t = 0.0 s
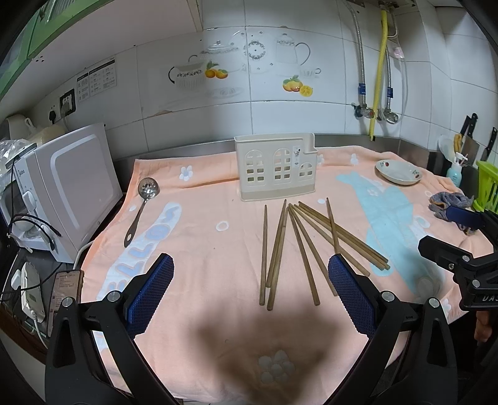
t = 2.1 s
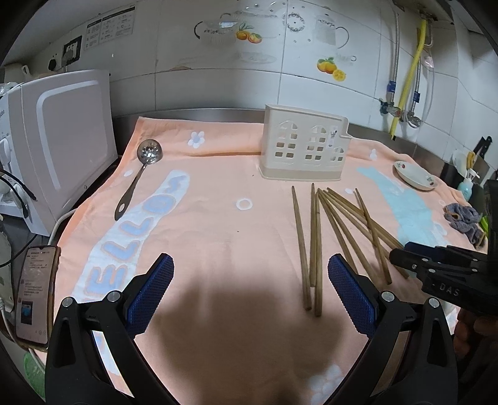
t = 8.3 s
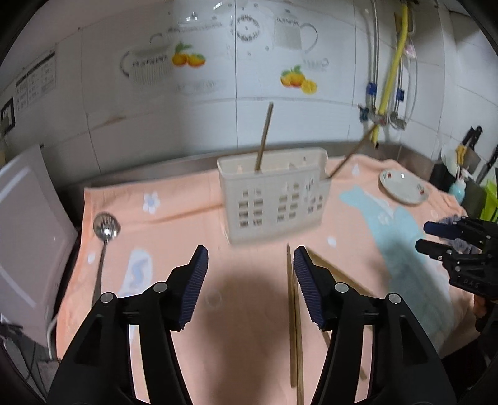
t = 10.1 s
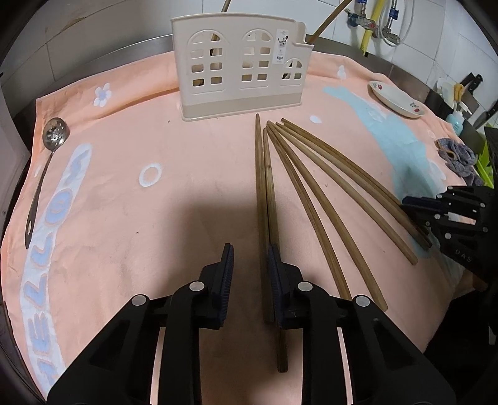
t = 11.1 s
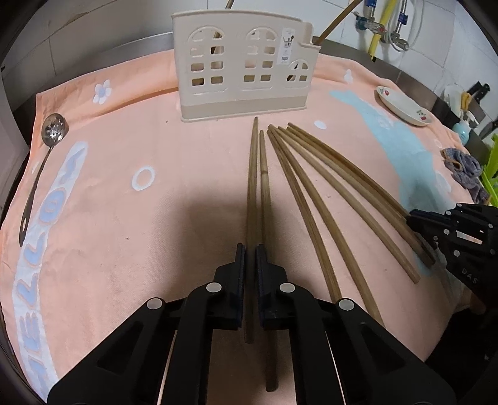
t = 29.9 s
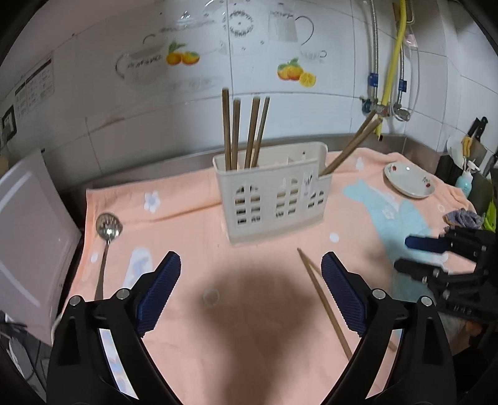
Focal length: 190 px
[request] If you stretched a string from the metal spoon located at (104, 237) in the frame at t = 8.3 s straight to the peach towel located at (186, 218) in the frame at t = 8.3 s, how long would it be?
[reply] Roughly 19.7 cm.
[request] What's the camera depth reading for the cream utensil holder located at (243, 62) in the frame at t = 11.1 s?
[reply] The depth is 17.9 cm.
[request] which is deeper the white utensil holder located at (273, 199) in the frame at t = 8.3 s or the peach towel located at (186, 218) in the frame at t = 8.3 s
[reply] Farther: the peach towel
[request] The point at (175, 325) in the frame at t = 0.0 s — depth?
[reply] Roughly 18.9 cm.
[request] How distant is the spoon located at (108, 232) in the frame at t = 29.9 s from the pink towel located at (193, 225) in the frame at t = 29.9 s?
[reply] Around 20.2 cm.
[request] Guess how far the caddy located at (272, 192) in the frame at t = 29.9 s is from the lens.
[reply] Depth: 27.6 cm.
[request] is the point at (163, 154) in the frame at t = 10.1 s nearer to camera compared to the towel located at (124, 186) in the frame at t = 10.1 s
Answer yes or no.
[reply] No.
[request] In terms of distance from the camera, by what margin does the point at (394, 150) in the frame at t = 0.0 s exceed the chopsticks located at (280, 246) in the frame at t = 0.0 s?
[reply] Approximately 31.2 cm.
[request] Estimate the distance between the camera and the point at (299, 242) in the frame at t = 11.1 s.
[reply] Maybe 13.8 cm.
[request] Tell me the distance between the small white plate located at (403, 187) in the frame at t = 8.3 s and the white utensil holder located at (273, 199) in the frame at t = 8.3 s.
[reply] Roughly 50.0 cm in a straight line.
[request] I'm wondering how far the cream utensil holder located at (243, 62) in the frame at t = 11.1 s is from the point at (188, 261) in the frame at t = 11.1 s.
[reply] About 21.0 cm, straight-line.
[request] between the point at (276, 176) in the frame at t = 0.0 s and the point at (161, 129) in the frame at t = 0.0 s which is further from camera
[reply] The point at (161, 129) in the frame at t = 0.0 s is the farther one.
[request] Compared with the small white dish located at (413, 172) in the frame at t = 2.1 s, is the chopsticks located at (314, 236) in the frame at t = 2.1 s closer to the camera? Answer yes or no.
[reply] Yes.
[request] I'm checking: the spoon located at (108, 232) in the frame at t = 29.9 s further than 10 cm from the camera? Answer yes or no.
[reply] Yes.
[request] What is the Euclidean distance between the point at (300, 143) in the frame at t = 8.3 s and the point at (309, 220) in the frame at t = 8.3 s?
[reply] Best guess: 21.0 cm.
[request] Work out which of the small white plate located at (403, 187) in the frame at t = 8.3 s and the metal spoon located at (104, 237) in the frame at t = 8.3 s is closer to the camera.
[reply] The metal spoon is closer to the camera.
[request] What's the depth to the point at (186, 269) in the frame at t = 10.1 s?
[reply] 12.4 cm.
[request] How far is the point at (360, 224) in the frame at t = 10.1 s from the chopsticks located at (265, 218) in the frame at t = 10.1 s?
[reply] approx 8.9 cm
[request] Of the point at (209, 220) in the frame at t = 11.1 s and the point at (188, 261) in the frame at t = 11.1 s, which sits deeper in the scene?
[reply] Looks like the point at (209, 220) in the frame at t = 11.1 s.
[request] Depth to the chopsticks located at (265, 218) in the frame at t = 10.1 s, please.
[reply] 15.2 cm, roughly.
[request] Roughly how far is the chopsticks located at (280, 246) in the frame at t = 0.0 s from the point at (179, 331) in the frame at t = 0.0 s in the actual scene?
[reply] Roughly 20.4 cm in a straight line.
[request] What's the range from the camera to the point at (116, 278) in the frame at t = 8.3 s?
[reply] Its depth is about 25.6 cm.
